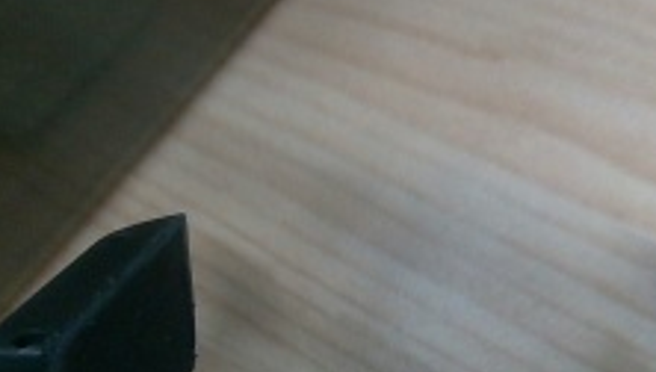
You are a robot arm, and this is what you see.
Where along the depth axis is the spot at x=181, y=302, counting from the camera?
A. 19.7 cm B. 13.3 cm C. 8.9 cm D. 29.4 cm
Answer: C.
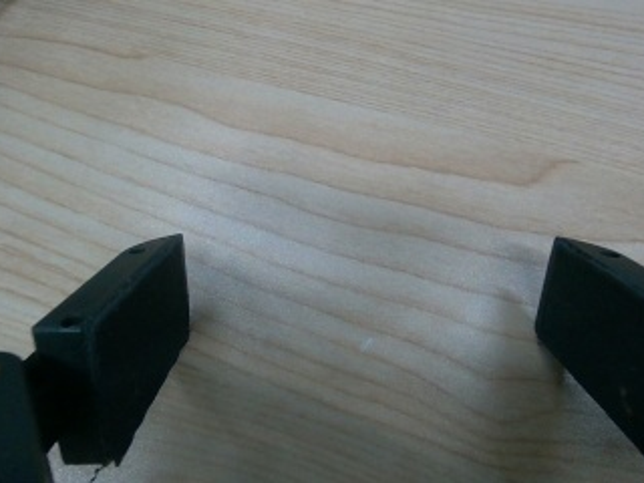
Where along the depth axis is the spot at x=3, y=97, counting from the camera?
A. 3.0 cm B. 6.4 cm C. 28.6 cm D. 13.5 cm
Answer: D.
